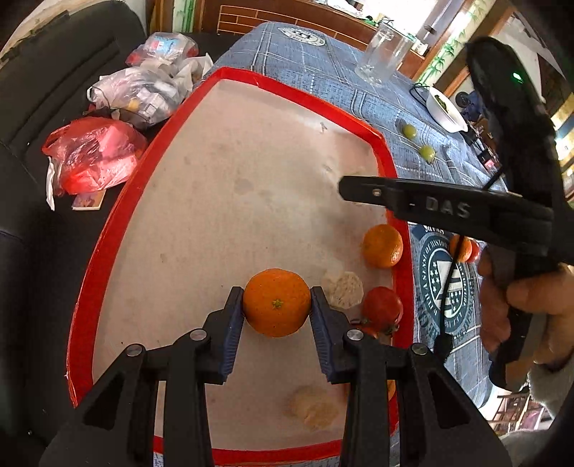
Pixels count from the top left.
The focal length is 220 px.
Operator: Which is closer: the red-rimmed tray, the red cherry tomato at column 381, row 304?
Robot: the red-rimmed tray
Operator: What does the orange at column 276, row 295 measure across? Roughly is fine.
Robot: 0.03 metres
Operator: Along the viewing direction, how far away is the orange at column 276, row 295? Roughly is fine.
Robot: 0.10 metres
